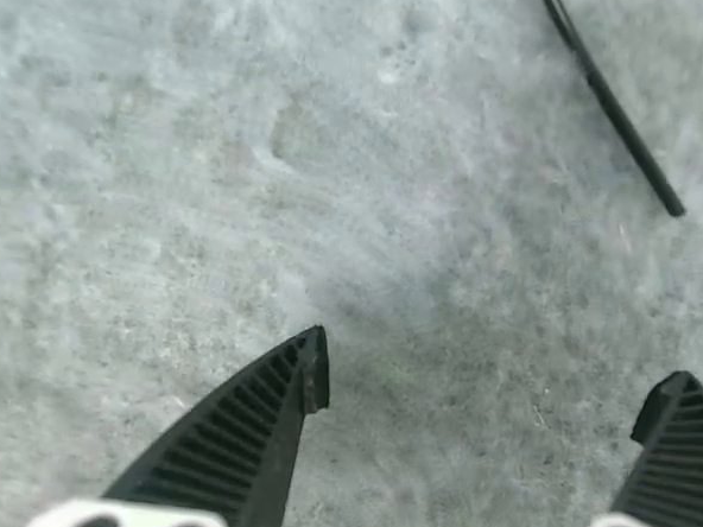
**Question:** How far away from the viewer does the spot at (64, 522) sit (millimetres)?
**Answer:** approx. 71 millimetres

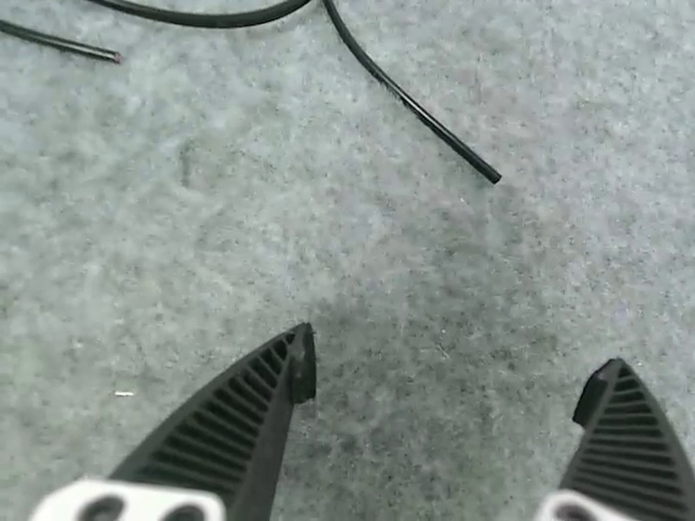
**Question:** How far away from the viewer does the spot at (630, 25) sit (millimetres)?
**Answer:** approx. 221 millimetres

